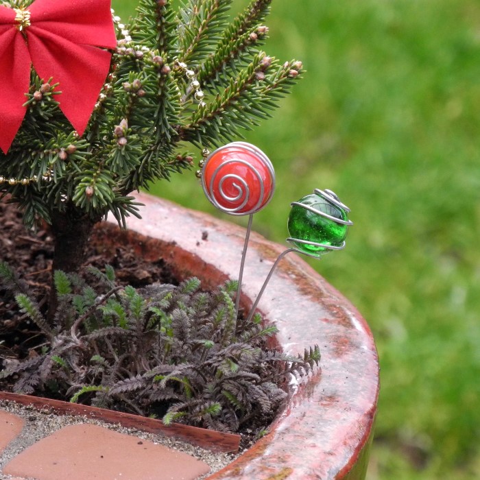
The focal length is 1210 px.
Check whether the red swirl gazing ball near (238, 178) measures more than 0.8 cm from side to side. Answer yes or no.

Yes.

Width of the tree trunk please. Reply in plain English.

I'd put it at 1.0 cm.

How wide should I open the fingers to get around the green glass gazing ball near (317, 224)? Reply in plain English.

It measures about 1.7 cm.

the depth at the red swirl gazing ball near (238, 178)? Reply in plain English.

Estimated at 33.1 cm.

